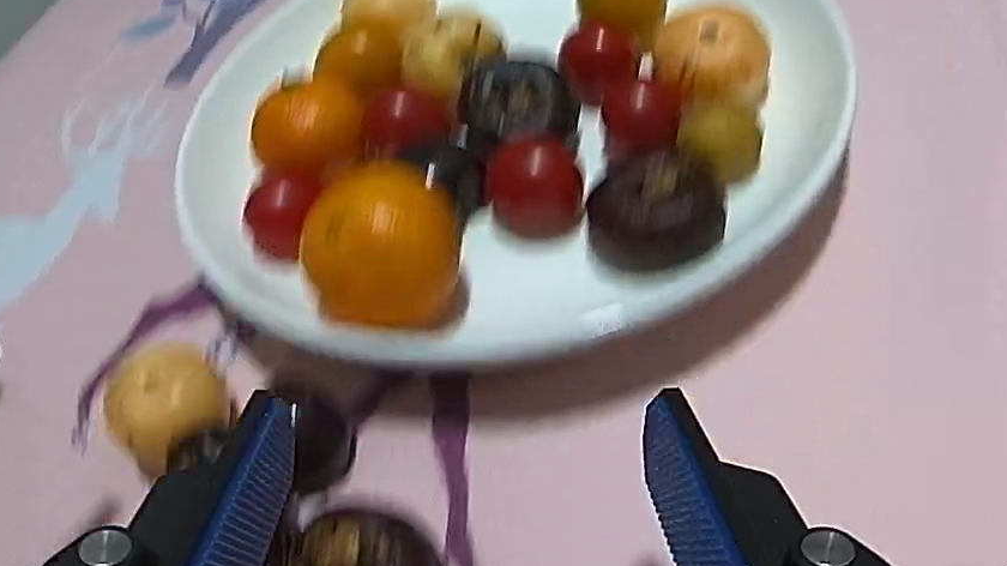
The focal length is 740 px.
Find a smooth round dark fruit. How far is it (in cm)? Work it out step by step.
Position in the image: (656, 215)
Edge pixels: (587, 221), (722, 201)
Size in pixels = √((722 − 587)² + (221 − 201)²) = 136 px
Real size ≈ 4.1 cm
Depth = focal length × real size / size in pixels = 740 × 4.1 / 136 = 22.3 cm
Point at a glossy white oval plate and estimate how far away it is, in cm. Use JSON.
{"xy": [536, 301], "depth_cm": 22.3}
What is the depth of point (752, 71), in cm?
24.2
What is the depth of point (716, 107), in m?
0.23
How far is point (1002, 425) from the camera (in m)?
0.16
